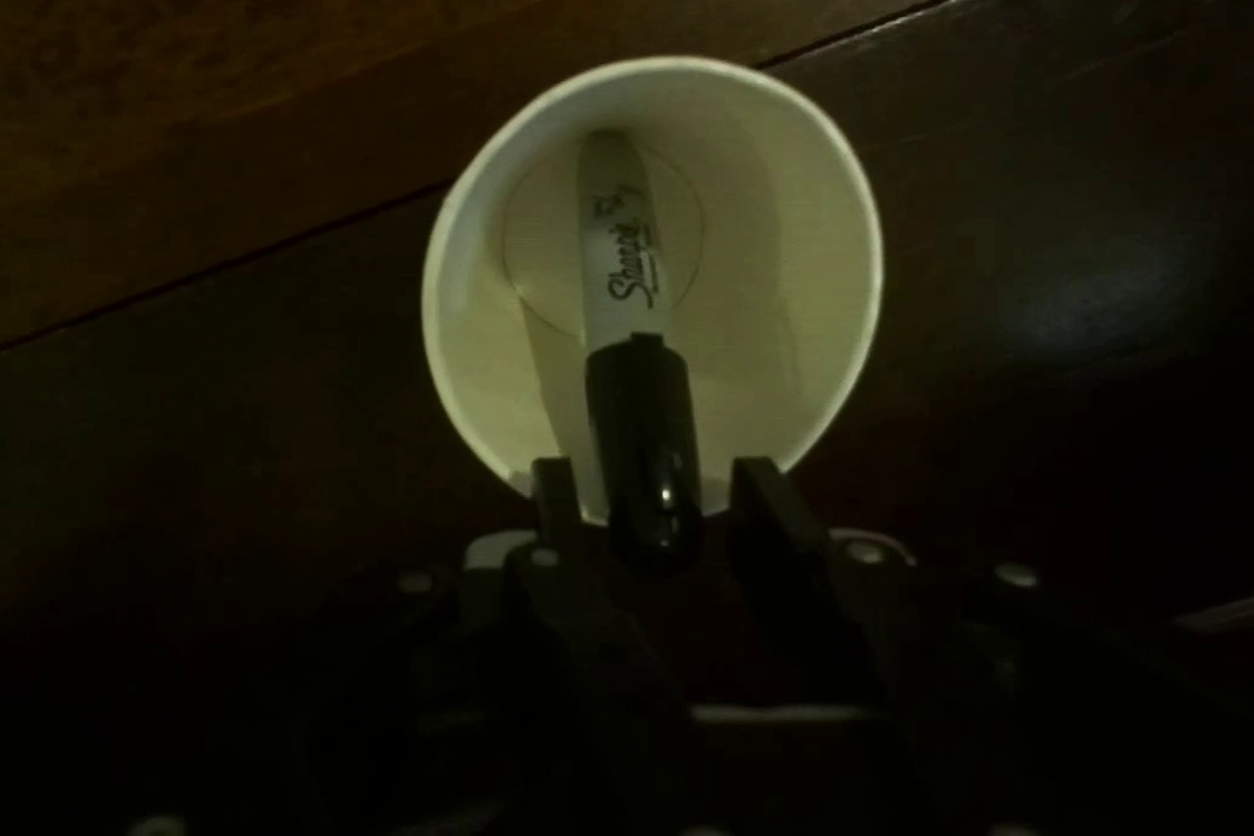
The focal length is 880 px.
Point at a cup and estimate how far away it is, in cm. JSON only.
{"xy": [763, 200], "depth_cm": 20.4}
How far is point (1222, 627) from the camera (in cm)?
31.0
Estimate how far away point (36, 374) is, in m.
0.29
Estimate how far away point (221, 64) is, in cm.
26.1
